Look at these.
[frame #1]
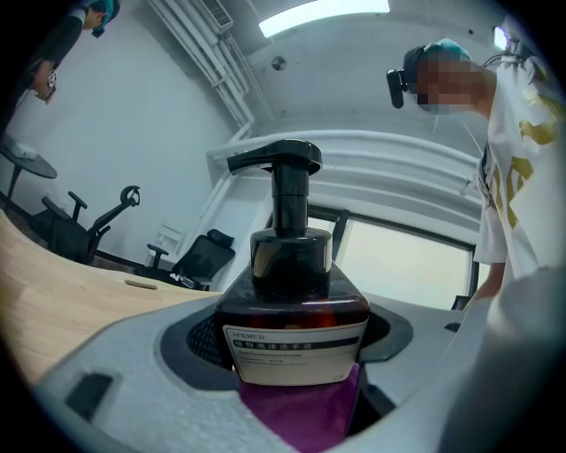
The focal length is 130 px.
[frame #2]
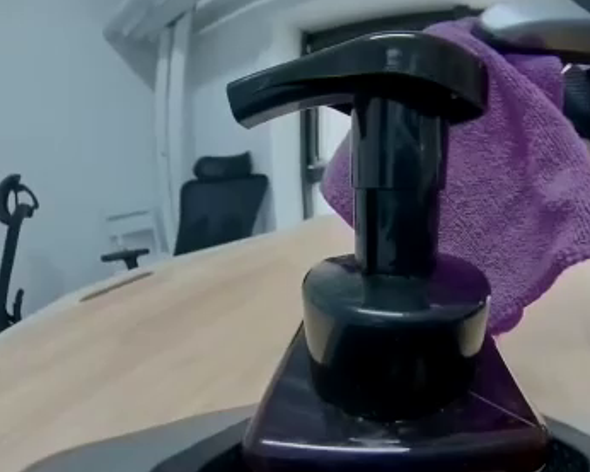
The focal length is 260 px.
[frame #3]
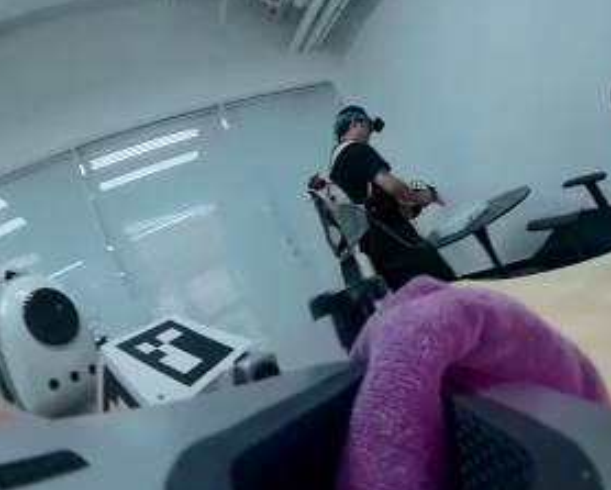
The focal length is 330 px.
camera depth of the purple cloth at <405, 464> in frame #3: 0.08 metres
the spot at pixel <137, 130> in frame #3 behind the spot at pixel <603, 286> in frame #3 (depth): 1.95 metres
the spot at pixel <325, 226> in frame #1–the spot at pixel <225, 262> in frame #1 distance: 1.18 metres
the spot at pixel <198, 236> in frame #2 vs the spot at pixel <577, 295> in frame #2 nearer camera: the spot at pixel <577, 295> in frame #2
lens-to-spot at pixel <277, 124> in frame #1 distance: 2.03 metres
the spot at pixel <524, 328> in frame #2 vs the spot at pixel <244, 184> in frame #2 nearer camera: the spot at pixel <524, 328> in frame #2
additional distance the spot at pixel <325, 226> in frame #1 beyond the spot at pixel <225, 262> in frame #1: 0.22 metres
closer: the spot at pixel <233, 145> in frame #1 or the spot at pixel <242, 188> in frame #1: the spot at pixel <233, 145> in frame #1
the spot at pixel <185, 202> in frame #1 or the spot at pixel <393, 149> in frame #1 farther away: the spot at pixel <185, 202> in frame #1
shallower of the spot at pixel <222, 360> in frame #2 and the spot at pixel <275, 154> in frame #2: the spot at pixel <222, 360> in frame #2
